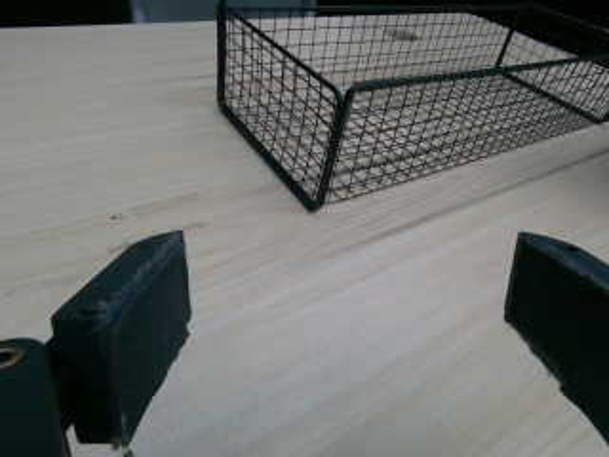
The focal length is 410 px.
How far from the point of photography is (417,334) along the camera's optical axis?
20.2 cm

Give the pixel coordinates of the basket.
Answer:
(326,94)

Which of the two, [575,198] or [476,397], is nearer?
[476,397]

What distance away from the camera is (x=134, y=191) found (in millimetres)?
255

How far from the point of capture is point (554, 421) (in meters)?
0.176

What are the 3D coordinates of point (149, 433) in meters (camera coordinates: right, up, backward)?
(-0.058, -0.077, -0.155)

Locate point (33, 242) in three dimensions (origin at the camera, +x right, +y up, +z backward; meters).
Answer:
(-0.141, -0.008, -0.217)

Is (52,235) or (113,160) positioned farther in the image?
(113,160)

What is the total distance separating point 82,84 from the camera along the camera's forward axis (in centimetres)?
34.8

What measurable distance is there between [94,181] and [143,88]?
0.134 m

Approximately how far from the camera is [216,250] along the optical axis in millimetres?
228

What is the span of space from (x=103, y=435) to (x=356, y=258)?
0.588 feet

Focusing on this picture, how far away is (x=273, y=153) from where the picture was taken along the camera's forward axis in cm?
30.6

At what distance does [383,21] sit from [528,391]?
0.554m

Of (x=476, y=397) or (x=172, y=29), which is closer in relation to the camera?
(x=476, y=397)

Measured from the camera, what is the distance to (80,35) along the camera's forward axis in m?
0.422

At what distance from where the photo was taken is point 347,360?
0.187 m

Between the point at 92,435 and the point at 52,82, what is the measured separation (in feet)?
1.178
